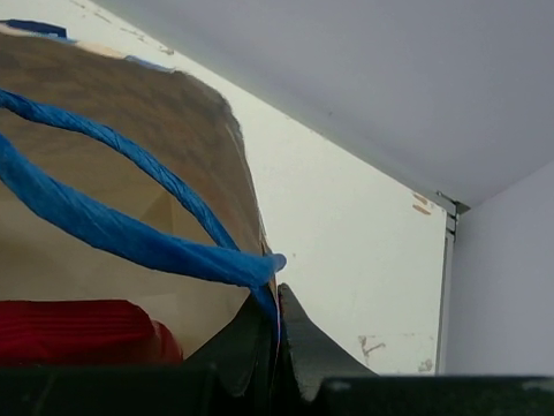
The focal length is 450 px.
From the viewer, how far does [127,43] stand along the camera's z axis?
0.554 meters

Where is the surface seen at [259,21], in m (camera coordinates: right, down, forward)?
(-0.021, -0.228, 0.563)

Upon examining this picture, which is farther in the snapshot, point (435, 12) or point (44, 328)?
point (435, 12)

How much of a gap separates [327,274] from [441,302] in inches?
7.57

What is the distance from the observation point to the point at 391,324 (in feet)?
1.748

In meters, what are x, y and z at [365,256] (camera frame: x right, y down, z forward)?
(0.111, 0.061, 0.564)

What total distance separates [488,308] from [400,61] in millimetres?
334

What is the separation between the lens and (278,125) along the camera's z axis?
23.67 inches

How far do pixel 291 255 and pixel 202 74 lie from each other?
260 millimetres

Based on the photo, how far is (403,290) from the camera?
56.7 cm

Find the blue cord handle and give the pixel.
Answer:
(93, 217)

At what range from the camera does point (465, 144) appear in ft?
2.047

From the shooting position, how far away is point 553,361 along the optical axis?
18.42 inches

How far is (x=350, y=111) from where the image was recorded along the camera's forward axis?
0.633m

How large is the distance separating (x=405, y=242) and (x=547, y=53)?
0.271 m

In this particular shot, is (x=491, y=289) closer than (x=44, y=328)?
No

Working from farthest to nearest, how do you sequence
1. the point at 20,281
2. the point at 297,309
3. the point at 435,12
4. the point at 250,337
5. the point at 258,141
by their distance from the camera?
the point at 258,141
the point at 435,12
the point at 20,281
the point at 297,309
the point at 250,337

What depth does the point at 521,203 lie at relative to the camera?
624mm
